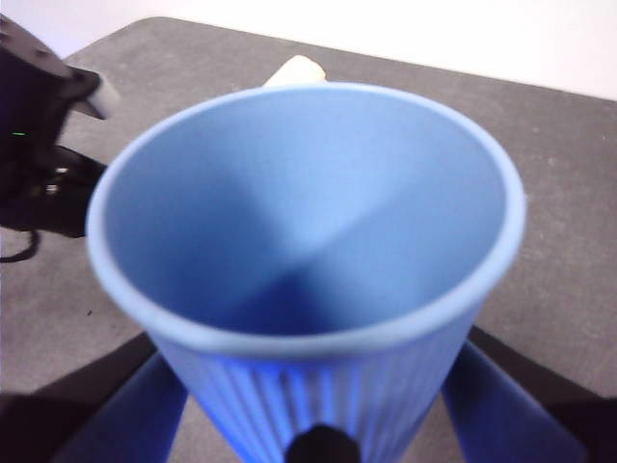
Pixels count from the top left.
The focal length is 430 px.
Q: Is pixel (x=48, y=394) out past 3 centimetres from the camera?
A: Yes.
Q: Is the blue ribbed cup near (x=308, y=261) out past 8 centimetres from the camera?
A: Yes.
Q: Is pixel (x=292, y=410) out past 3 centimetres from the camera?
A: Yes.
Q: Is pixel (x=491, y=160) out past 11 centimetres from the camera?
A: No.
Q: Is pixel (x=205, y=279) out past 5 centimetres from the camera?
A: Yes.
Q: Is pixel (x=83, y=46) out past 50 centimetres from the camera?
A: Yes.
